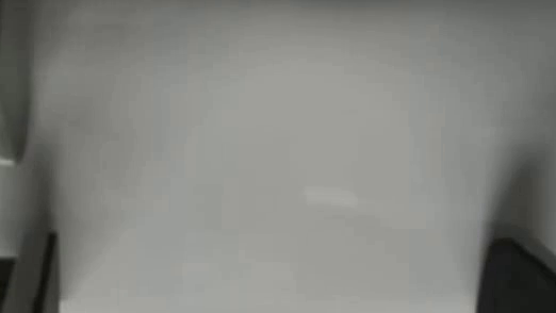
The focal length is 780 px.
Input: How far away does pixel (137, 76) sit from the point where this was shot? Use a full sentence.
Output: The scene depth at pixel (137, 76) is 15.5 centimetres.
Input: How far away does pixel (50, 309) sit from the point where this was shot? Use a full sentence.
Output: The scene depth at pixel (50, 309) is 13.5 centimetres.
Input: How far away does pixel (276, 149) sit from the point where this was shot? Use a full sentence.
Output: The scene depth at pixel (276, 149) is 16.4 centimetres.
Input: How far away does pixel (150, 120) sit from the point where this was shot? Use a full sentence.
Output: The scene depth at pixel (150, 120) is 15.8 centimetres.
Input: How far away does pixel (148, 201) sit from the point where this was shot? Use a full sentence.
Output: The scene depth at pixel (148, 201) is 16.3 centimetres.
